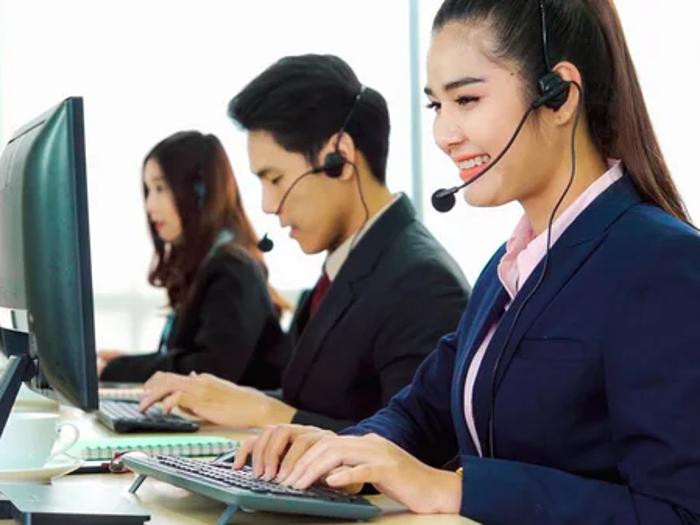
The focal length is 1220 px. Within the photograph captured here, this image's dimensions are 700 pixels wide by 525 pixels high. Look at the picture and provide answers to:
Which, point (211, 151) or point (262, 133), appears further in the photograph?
point (211, 151)

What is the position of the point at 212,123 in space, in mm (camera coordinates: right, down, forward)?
(-610, -617, 5426)

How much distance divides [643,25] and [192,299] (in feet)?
10.7

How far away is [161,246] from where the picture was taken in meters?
3.69

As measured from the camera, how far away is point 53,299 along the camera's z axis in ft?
3.86

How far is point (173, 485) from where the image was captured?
4.42ft

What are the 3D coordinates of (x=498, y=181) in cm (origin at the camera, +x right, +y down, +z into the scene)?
(17, -9, 143)

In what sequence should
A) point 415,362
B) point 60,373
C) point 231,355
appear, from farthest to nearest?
1. point 231,355
2. point 415,362
3. point 60,373

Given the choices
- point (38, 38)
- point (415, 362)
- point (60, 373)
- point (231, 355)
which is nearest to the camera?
point (60, 373)

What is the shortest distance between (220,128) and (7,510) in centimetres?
424

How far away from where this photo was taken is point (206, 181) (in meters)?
3.52

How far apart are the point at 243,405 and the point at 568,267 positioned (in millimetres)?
881

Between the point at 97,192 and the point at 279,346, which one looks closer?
the point at 279,346

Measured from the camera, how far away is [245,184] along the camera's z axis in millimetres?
5447

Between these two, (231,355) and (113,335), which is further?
(113,335)

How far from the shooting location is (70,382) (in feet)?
3.86

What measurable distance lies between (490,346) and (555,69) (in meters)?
0.33

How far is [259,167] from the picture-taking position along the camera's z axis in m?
2.39

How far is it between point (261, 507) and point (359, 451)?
0.47ft

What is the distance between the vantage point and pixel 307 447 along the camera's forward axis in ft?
4.37

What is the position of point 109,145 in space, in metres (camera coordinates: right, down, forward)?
(-1.05, -0.51, 5.33)

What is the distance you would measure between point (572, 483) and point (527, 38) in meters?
0.52

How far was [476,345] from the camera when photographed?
1483 mm
